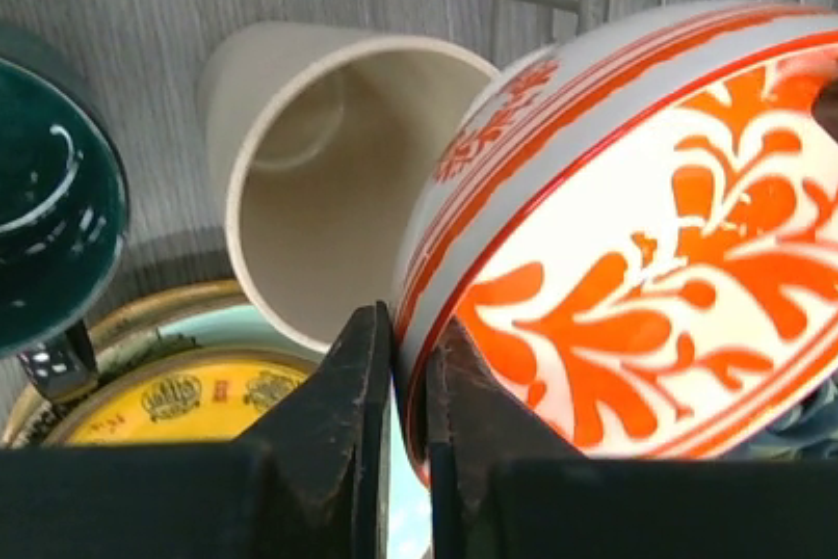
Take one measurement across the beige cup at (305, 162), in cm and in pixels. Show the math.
Real size ≈ 6.8 cm
Endpoints: (245, 288), (369, 32)
Size in pixels = √((369 - 245)² + (288 - 32)²) = 284 px
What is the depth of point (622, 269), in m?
0.189
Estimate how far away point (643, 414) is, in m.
0.189
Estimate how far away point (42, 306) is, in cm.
23.7
